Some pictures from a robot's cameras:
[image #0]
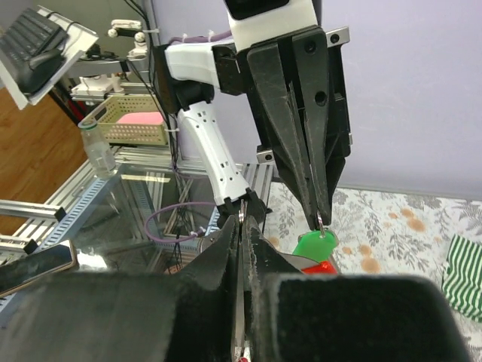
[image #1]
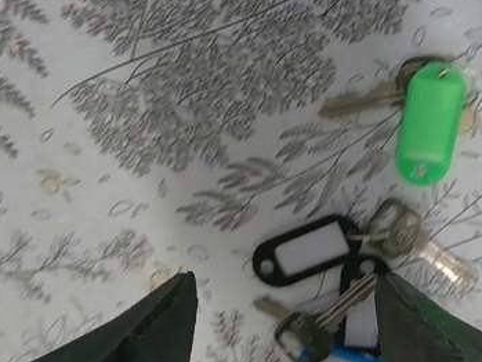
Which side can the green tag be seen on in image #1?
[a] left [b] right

b

